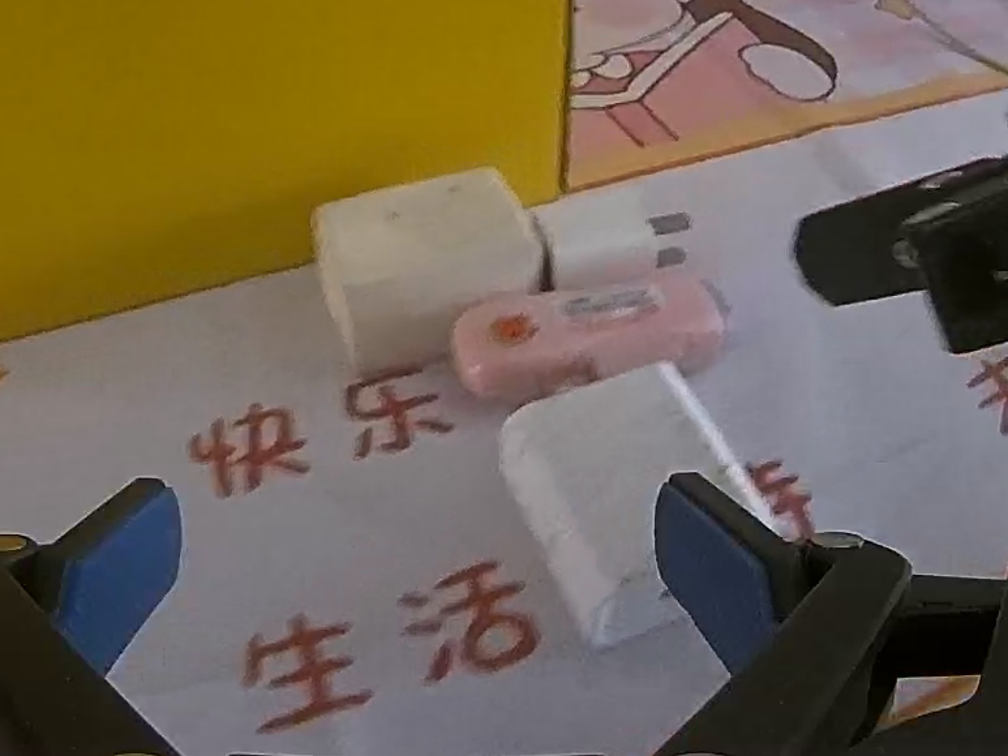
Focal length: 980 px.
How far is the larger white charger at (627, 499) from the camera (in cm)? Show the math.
True span ≈ 4.6 cm
Opposite edges: (538, 544), (731, 447)
Span in pixels = √((731 - 538)² + (544 - 447)²) = 216 px
Distance from the camera = focal length · true span / span in pixels = 980 · 4.6 / 216 = 20.9 cm
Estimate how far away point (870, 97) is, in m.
0.343
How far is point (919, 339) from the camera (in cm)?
24.9
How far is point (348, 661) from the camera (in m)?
0.193
